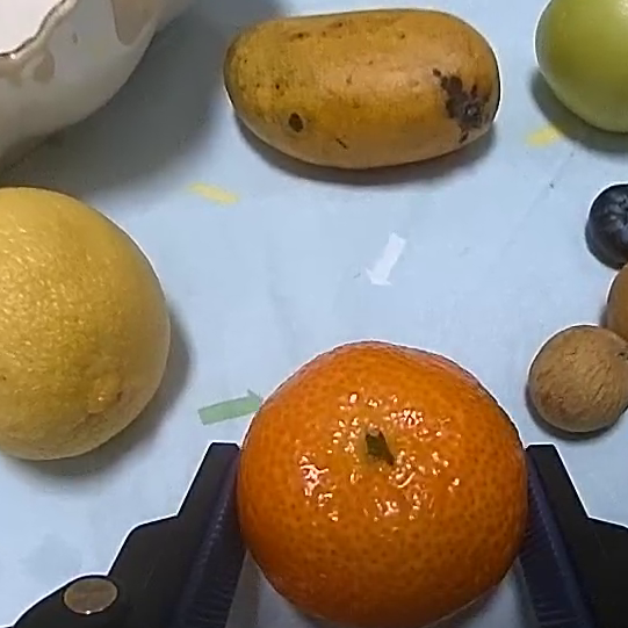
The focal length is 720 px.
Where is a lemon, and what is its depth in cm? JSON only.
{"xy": [38, 323], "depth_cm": 11.3}
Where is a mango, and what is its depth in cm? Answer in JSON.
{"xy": [363, 87], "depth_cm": 16.3}
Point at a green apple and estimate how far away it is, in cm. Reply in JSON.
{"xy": [622, 44], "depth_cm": 16.5}
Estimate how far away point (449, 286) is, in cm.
16.6
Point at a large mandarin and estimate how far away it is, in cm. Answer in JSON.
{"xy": [381, 485], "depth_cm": 9.4}
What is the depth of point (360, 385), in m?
0.103
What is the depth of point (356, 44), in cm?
16.7
